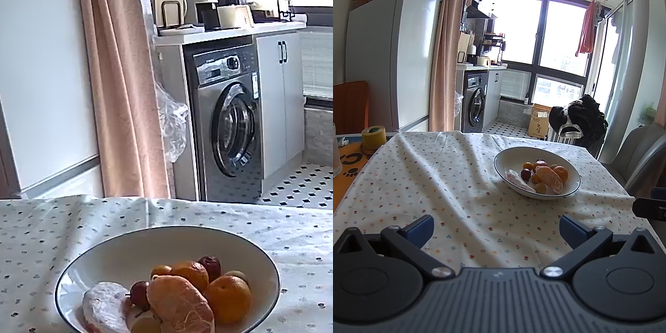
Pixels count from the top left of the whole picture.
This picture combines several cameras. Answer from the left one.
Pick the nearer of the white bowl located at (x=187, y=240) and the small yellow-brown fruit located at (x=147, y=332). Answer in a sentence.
The small yellow-brown fruit is nearer.
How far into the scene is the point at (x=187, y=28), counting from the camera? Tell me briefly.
Around 1819 mm.
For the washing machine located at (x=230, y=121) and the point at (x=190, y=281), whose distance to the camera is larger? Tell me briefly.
Looks like the washing machine located at (x=230, y=121).
